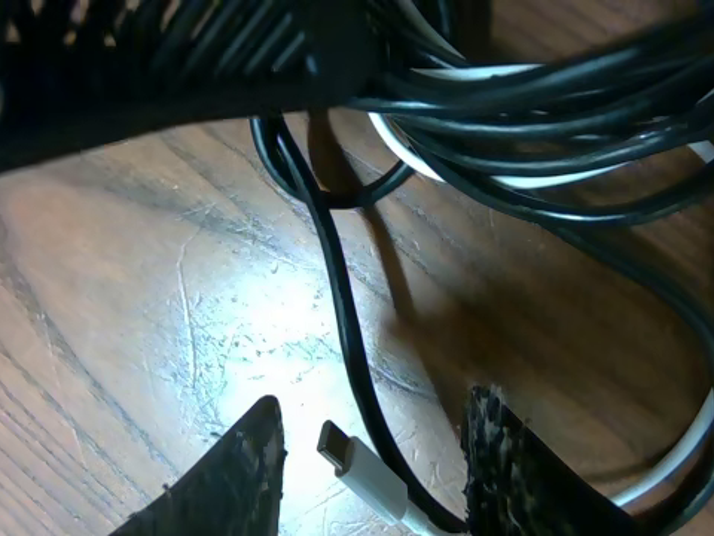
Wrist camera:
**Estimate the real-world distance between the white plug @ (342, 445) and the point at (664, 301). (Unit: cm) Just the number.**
7.8

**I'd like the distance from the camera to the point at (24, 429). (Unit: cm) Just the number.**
15.5

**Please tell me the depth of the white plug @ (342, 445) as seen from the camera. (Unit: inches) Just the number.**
4.0

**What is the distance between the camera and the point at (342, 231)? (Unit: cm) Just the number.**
12.5

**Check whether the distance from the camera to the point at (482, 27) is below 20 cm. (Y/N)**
Y

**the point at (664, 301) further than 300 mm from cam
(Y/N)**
N

